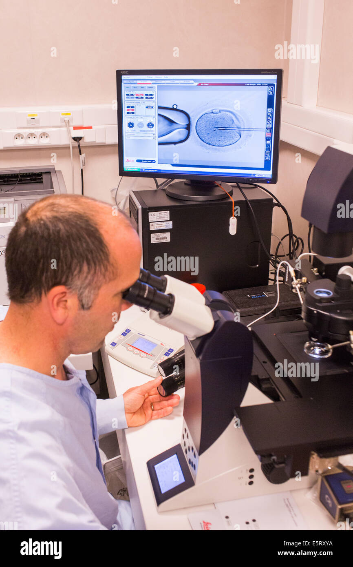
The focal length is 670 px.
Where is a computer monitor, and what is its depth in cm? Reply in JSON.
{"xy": [199, 127], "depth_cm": 191.2}
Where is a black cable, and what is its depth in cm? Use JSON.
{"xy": [257, 226], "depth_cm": 193.4}
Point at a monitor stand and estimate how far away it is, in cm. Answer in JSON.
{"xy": [198, 190], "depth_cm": 196.1}
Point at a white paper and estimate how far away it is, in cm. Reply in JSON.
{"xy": [263, 512], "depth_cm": 136.4}
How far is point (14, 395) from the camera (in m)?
1.228
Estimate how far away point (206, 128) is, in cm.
190.7
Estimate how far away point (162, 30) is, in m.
2.261
